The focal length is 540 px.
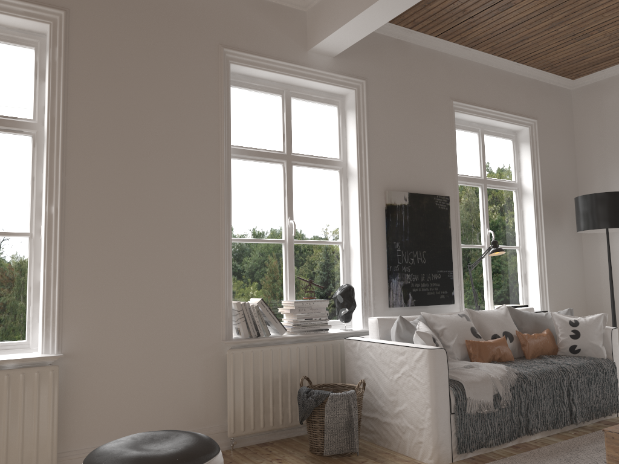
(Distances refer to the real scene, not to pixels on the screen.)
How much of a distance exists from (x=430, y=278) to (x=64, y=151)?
2.83m

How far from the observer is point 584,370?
3704mm

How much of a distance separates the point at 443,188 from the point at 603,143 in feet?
6.90

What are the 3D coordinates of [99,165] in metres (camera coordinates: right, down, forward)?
(-1.21, -0.39, 3.09)

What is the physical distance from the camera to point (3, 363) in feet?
8.84

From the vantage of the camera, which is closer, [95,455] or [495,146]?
[95,455]

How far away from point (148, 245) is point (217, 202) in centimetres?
53

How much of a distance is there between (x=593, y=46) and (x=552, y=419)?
3.37 metres

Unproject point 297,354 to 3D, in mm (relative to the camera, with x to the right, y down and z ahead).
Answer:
(-83, 816, 3575)

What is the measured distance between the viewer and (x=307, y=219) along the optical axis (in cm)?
406

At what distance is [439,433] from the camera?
9.72 feet

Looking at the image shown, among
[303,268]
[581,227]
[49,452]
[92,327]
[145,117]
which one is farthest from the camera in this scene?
[581,227]

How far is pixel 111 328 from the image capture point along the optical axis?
3044mm

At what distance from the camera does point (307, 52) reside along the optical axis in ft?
13.0

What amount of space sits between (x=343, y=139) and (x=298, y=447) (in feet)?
7.58

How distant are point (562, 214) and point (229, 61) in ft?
12.3

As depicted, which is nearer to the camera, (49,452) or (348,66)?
(49,452)

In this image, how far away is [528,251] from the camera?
209 inches

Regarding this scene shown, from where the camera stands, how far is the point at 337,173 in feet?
13.9

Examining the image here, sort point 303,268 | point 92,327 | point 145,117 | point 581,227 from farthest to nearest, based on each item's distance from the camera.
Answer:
point 581,227 > point 303,268 > point 145,117 > point 92,327

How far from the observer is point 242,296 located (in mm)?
3717

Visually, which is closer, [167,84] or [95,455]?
[95,455]

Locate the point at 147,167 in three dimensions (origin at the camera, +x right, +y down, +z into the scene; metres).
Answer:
(-0.98, -0.39, 3.24)
